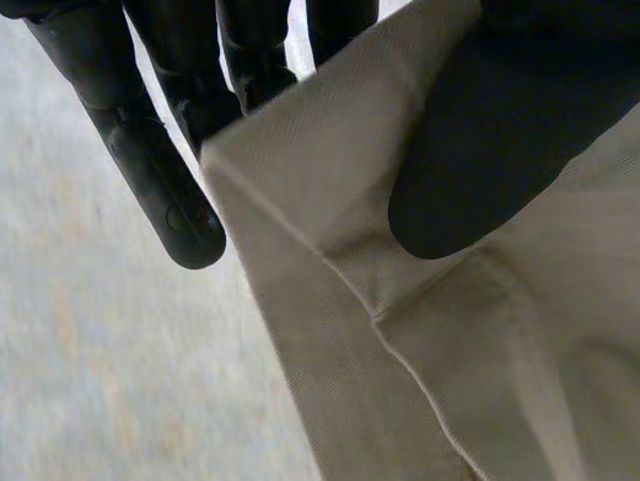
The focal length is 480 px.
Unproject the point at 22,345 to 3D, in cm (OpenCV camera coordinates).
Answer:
(-38.1, 13.4, 61.3)

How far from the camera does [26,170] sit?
27.07 inches

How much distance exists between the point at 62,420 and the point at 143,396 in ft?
0.323

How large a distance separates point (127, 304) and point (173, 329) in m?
0.071

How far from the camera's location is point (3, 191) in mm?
672

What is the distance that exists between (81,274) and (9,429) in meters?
0.207

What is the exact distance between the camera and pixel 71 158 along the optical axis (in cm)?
70.6

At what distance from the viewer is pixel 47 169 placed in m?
0.694

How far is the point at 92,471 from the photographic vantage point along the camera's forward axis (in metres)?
0.580

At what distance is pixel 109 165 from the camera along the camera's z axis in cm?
71.3

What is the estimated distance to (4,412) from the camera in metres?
0.584

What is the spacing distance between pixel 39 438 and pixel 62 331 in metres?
0.132

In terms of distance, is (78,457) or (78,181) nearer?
(78,457)

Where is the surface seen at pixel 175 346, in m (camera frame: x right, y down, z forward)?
(-0.196, 0.143, 0.648)

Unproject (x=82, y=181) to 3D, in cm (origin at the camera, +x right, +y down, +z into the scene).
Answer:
(-34.1, -8.5, 69.8)

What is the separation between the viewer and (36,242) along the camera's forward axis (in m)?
0.658

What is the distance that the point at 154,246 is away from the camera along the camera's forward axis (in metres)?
0.686

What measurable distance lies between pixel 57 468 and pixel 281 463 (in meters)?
0.275

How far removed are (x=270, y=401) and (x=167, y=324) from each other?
0.577 ft
